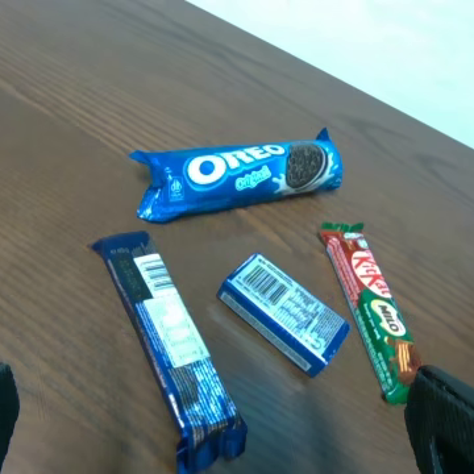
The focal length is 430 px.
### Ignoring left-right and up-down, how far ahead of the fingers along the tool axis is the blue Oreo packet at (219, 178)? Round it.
roughly 22 cm

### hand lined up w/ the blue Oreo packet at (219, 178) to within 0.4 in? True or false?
false

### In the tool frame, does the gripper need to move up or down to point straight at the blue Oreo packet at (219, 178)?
down

